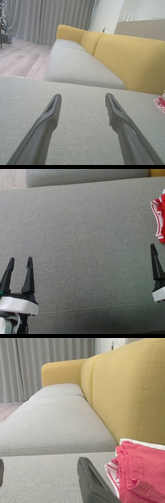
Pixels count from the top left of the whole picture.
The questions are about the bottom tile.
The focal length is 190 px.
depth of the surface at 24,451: 675 mm.
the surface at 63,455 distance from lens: 513 mm.
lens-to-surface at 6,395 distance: 3868 mm.
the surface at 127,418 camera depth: 704 mm.
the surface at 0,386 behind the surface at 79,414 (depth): 2803 mm.
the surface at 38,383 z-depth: 3871 mm.
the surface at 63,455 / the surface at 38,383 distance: 3569 mm.
